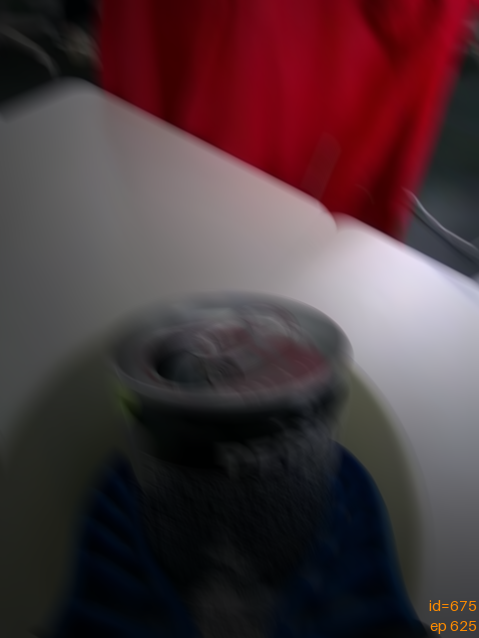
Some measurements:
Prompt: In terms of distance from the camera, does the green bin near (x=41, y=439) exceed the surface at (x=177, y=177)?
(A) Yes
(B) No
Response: B

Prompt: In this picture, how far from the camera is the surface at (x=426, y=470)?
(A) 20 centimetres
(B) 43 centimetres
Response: B

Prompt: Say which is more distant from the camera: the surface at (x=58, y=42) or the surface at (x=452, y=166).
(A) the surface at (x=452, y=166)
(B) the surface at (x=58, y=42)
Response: B

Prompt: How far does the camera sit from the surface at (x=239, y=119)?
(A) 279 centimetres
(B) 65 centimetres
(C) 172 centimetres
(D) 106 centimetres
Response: B

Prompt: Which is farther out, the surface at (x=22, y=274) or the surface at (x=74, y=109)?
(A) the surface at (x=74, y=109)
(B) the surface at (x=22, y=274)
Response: A

